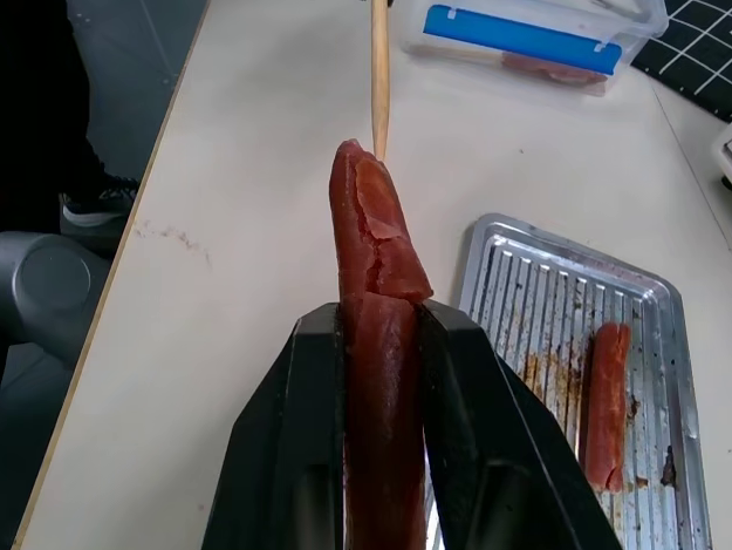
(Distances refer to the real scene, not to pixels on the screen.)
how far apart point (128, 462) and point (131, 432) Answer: 1.4 centimeters.
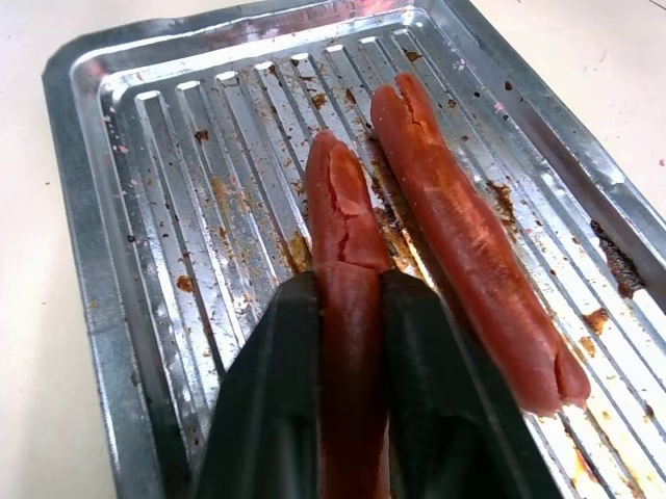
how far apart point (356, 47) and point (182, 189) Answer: 8.4 centimeters.
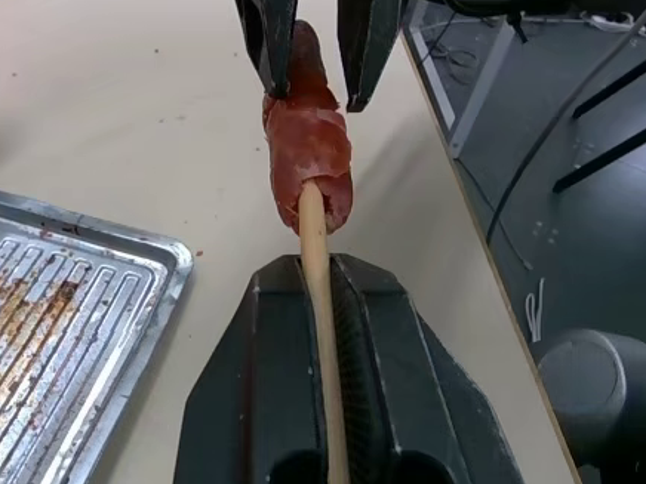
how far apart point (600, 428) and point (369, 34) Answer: 35.3 centimeters.
